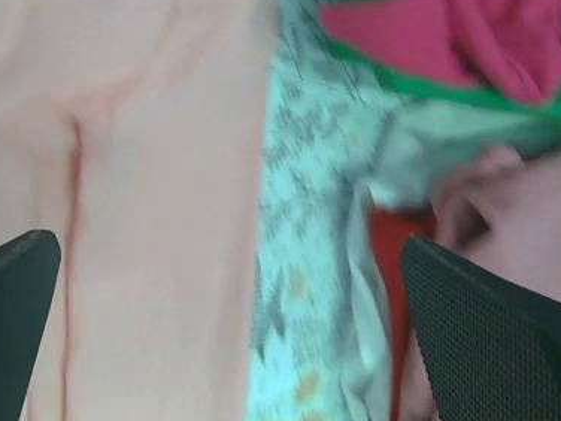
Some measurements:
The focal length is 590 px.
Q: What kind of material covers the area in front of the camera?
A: Soft, patterned fabric
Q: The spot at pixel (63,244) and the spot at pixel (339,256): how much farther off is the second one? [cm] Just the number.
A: 12.7
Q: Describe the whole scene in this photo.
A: A blurry close-up shows several fabrics lying next to or over each other. A pale peach one fills the left side, a light teal patterned one runs down the middle, and pink, green and red ones are on the right. Two dark gripper fingers reach in from the lower left and lower right.
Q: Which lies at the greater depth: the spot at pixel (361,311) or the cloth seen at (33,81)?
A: spot at pixel (361,311)
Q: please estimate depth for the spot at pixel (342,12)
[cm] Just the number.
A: 26.1
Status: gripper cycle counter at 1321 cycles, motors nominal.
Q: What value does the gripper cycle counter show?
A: 1321 cycles
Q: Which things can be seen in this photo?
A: Several pieces of coloured fabric and two dark gripper fingers
